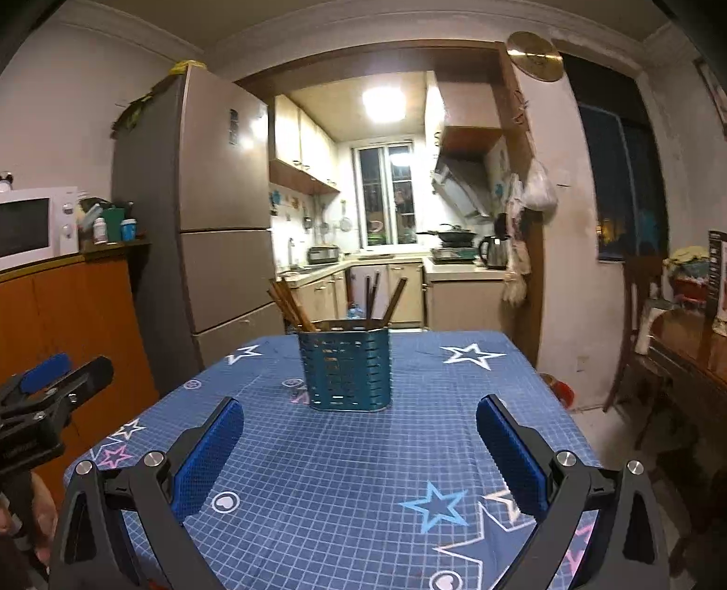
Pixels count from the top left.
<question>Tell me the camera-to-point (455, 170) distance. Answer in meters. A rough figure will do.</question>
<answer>2.0</answer>
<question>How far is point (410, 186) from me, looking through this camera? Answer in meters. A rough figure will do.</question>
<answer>3.4</answer>
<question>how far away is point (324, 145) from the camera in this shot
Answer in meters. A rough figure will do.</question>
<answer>2.8</answer>
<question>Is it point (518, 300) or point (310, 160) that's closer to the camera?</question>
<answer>point (518, 300)</answer>
